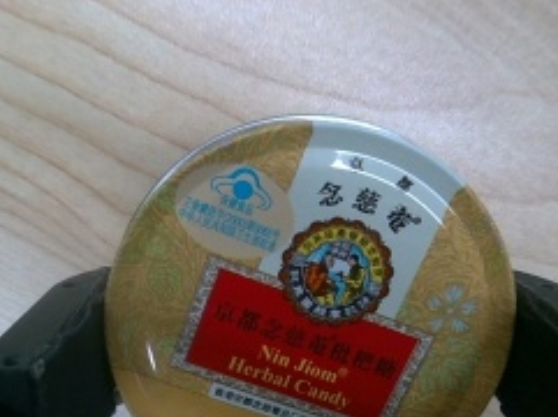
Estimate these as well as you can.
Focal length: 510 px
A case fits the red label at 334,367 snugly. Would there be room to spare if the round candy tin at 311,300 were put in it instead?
no
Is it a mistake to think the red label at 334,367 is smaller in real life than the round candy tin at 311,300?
no
